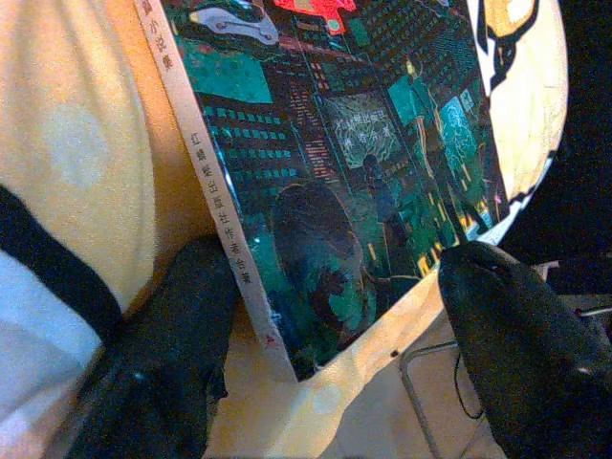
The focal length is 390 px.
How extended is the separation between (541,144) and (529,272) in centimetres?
22.8

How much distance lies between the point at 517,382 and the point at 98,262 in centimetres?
7.7

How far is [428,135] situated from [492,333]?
0.295ft

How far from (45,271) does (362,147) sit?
0.086 meters

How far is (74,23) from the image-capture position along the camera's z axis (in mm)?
68

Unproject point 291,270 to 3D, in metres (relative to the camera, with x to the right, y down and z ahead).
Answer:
(-0.004, 0.009, 0.092)

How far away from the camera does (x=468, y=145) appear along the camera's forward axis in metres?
0.173

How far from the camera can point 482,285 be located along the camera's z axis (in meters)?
0.080

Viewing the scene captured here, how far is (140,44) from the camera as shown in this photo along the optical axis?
78 mm

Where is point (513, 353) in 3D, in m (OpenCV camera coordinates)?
(0.037, 0.022, 0.070)

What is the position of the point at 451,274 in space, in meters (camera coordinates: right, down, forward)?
(0.034, 0.010, 0.093)

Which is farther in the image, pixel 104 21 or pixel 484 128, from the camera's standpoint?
pixel 484 128

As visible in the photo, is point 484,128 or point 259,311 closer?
point 259,311

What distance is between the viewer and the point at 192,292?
0.073 meters

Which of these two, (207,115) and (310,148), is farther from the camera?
(310,148)

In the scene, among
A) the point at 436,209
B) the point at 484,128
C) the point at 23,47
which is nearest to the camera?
the point at 23,47

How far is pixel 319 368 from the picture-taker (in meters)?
0.098

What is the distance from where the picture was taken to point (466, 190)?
170 millimetres

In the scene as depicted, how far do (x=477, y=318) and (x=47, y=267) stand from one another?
8.1cm

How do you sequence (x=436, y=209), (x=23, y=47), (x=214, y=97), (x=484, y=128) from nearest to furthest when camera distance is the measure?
(x=23, y=47)
(x=214, y=97)
(x=436, y=209)
(x=484, y=128)

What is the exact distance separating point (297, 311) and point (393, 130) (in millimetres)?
70

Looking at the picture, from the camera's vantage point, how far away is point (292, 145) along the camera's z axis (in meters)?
0.096

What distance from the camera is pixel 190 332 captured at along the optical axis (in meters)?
0.066
